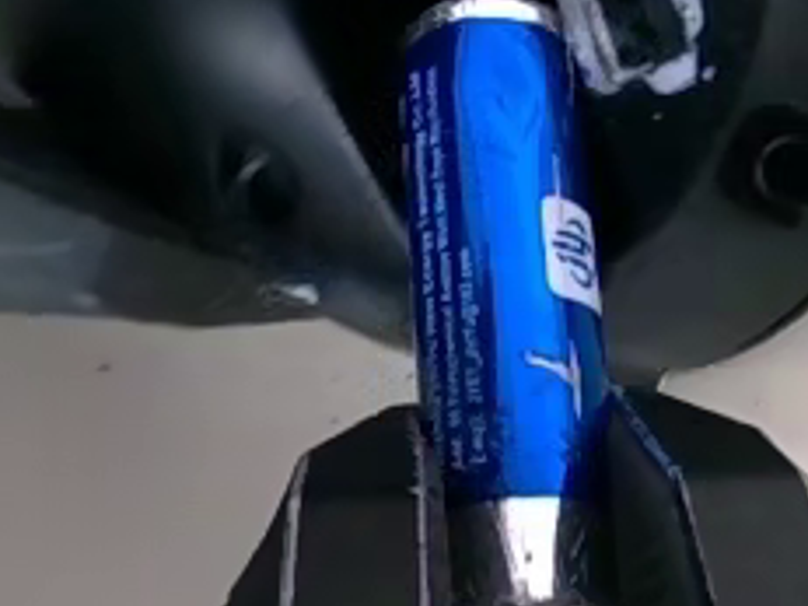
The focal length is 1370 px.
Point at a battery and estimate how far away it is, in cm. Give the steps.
Location: (498, 317)
Edge pixels: (418, 330), (599, 317)
Size in pixels = √((599 - 418)² + (330 - 317)²) = 181 px
Actual size ≈ 1.3 cm
Depth = focal length · actual size / size in pixels = 1370 · 1.3 / 181 = 9.8 cm
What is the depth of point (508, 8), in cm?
10.5
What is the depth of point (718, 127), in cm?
10.3
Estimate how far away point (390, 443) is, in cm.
9.1
